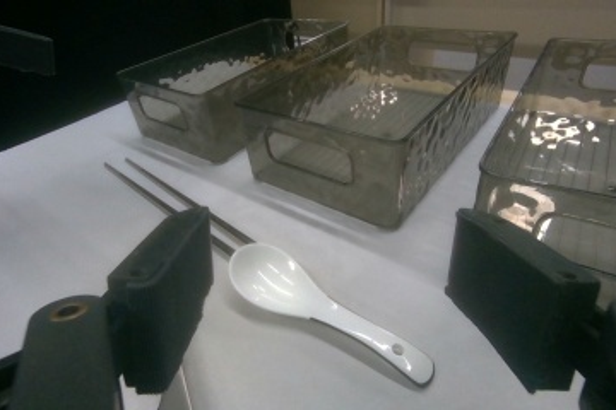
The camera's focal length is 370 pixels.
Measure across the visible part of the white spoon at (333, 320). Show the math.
Actual span ≈ 13.4 cm
Opposite edges: (233, 254), (425, 382)
Span in the image = √((425 - 233)² + (382 - 254)²) = 231 px
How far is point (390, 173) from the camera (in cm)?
24.6
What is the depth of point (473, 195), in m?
0.300
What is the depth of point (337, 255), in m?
0.266
